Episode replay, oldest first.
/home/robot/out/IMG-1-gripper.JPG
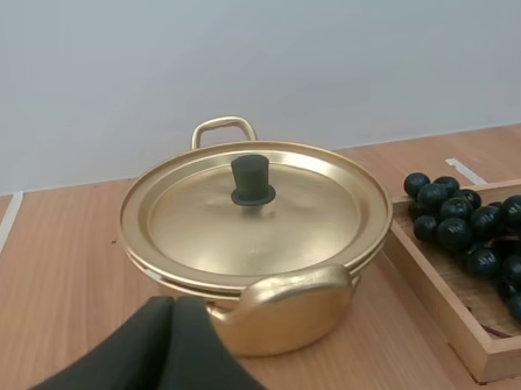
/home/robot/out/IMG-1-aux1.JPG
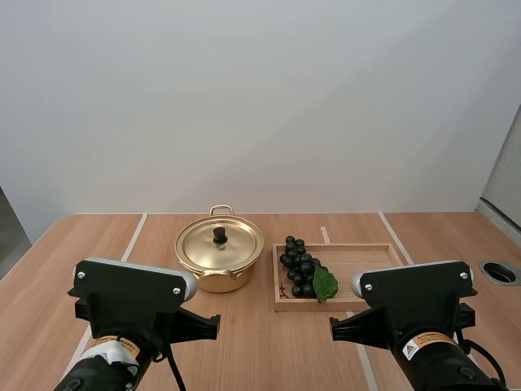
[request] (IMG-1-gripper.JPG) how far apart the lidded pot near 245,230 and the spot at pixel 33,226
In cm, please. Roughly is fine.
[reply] 25 cm
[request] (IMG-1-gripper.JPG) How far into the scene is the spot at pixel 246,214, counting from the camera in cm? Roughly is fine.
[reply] 27 cm
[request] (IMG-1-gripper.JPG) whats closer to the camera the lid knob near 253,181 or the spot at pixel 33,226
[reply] The lid knob near 253,181
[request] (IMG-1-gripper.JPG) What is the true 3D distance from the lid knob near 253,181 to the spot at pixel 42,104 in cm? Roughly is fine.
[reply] 27 cm
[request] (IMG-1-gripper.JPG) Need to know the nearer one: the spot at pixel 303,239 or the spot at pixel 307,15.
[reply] The spot at pixel 303,239
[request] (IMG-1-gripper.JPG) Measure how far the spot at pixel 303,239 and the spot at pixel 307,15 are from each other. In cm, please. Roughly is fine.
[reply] 27 cm
